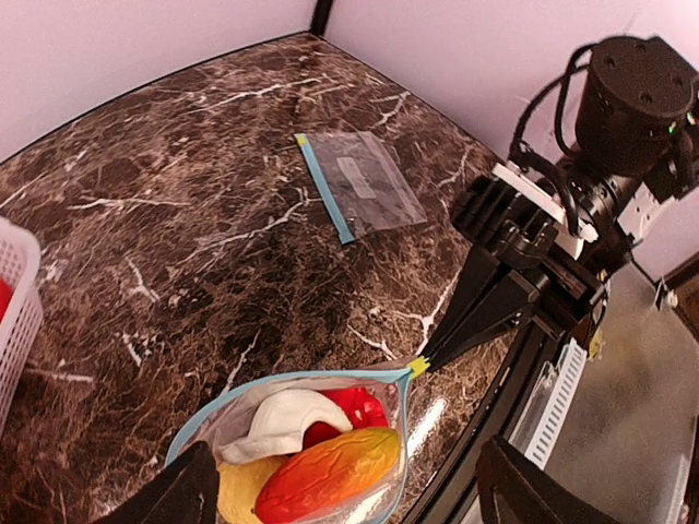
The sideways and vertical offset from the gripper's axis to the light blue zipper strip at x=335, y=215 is 11 mm left and 53 mm down.
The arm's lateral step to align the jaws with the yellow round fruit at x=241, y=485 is 73 mm left.
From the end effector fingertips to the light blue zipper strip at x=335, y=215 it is 409 mm.
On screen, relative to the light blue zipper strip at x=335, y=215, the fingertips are lower.
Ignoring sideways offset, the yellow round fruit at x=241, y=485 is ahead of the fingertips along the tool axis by 83 mm.
